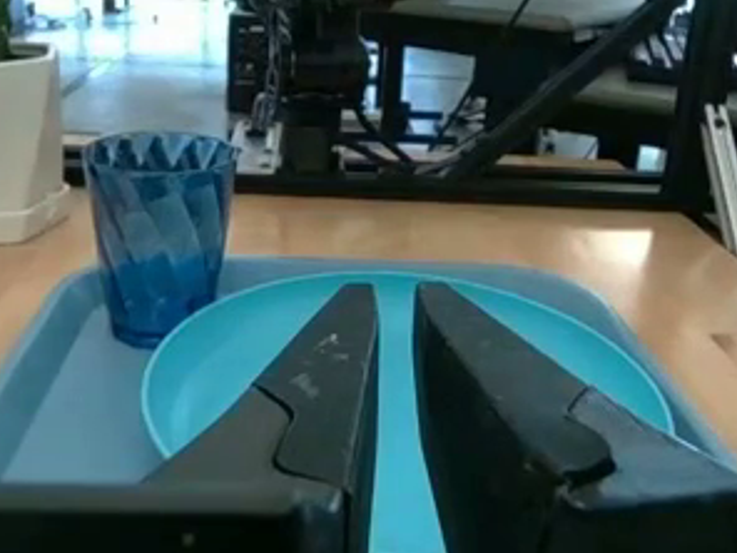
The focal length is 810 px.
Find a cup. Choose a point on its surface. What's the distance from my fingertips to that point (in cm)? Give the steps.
Where the fingertips would meet: at (399, 332), depth ≈ 11.0 cm
Cup: at (160, 235), depth ≈ 43.5 cm
Ahead = object depth - fingertip depth = 43.5 - 11.0 = 32.5 cm
Right of the fingertips ≈ -9.8 cm
Down from the fingertips ≈ 0.5 cm
Total distance = sqrt(ahead^2 + right^2 + down^2) = sqrt(32.5^2 + (-9.8)^2 + 0.5^2) = 33.9 cm
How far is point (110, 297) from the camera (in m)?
0.471
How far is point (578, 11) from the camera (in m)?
1.085
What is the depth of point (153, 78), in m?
4.826
